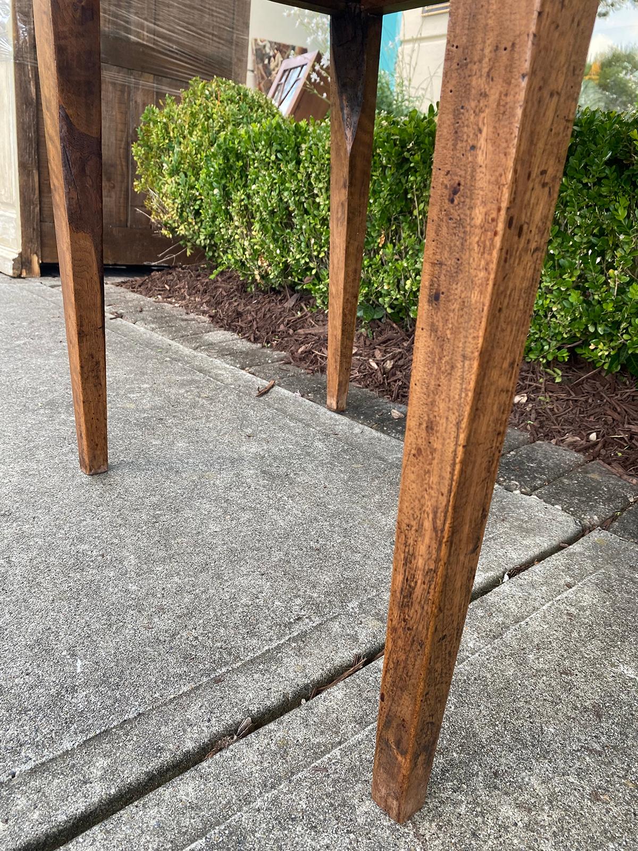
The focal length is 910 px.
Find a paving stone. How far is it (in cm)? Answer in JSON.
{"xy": [536, 466], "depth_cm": 116.6}
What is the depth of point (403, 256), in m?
1.396
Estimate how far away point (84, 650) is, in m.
0.917
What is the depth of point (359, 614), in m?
0.958
